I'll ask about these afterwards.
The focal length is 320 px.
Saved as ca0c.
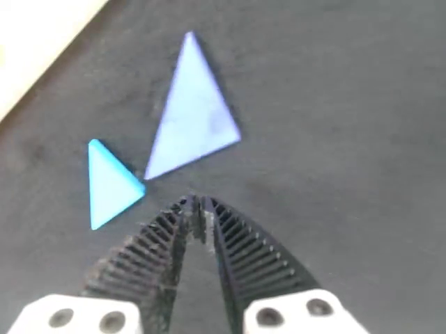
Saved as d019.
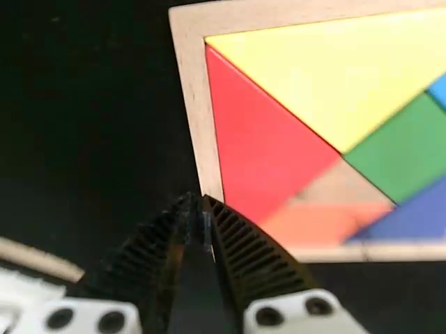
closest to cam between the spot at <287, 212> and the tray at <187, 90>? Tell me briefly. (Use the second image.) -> The tray at <187, 90> is closer to the camera.
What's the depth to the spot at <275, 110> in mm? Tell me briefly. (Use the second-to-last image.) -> I'd say 144 mm.
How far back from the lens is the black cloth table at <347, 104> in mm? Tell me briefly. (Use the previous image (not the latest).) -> 144 mm from the camera.
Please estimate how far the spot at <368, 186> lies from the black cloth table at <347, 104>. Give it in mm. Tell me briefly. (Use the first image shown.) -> It comes to 46 mm.
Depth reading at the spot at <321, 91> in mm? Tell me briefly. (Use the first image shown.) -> Approximately 141 mm.
